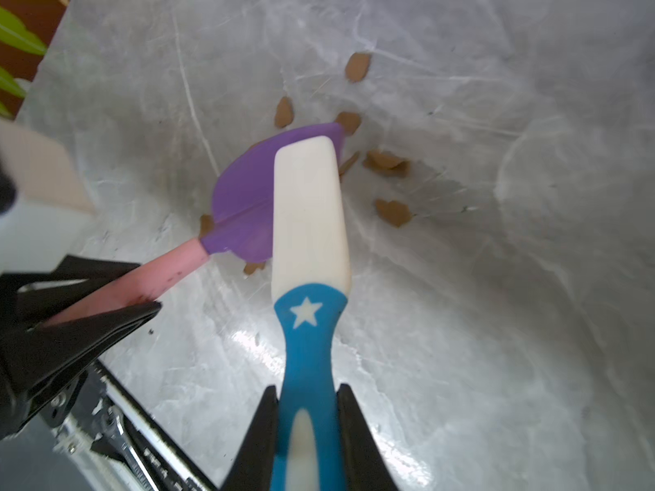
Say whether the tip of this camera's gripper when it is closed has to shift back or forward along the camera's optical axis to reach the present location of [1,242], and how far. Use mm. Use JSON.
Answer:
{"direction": "back", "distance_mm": 34}

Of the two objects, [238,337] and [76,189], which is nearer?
[76,189]

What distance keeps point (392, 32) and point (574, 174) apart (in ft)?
0.61

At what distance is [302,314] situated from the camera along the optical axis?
0.327 ft

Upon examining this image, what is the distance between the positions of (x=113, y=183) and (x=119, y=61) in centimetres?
16.4

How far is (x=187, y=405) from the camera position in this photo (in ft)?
0.86

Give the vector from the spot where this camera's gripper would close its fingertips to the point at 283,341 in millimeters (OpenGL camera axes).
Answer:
(-34, -32, -155)

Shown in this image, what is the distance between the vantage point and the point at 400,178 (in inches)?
9.64

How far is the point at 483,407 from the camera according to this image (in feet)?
0.69

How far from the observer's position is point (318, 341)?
0.09 m

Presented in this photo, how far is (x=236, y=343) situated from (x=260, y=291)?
0.05m

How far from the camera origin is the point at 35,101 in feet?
1.26

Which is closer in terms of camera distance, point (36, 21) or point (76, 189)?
point (76, 189)

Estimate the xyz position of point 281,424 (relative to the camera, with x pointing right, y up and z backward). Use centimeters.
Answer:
(-1.4, -4.8, -7.8)

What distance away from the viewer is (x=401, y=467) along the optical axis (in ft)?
0.71

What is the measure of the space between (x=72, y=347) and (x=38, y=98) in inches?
19.68

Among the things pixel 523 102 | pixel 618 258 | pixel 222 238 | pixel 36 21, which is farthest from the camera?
pixel 36 21

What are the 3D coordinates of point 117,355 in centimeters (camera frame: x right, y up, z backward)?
(-23.8, -11.6, -29.1)

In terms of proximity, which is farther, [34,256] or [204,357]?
[204,357]

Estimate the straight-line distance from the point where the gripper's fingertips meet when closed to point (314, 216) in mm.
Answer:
70

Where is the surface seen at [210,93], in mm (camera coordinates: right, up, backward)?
(-136, 163, -305)

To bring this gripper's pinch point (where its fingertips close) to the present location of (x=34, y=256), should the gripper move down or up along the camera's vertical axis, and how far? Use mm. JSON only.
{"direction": "up", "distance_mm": 48}

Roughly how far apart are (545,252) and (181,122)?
370 mm

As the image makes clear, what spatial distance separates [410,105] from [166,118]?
27.7 cm

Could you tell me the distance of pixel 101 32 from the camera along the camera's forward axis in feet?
1.20

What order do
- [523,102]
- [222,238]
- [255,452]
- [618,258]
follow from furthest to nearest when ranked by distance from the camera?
[523,102]
[618,258]
[222,238]
[255,452]

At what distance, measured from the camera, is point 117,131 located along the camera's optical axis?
33.4cm
